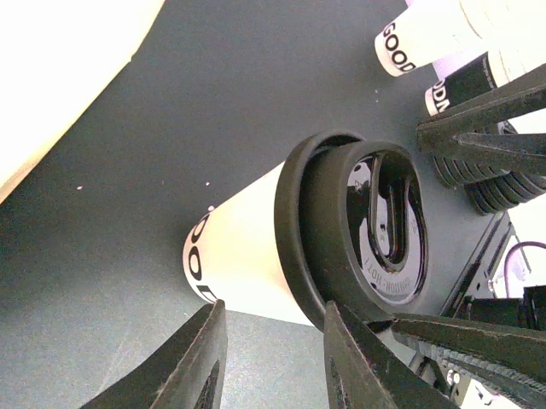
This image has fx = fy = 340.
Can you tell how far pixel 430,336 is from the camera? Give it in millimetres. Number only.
98

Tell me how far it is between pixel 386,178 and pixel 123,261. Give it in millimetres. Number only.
145

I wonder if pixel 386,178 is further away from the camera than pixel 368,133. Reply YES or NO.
NO

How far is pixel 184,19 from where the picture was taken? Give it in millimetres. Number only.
251

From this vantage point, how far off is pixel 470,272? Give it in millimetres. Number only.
455

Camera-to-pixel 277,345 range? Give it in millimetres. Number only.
237

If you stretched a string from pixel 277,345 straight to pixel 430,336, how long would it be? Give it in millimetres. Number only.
157

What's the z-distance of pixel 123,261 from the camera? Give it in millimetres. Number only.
186

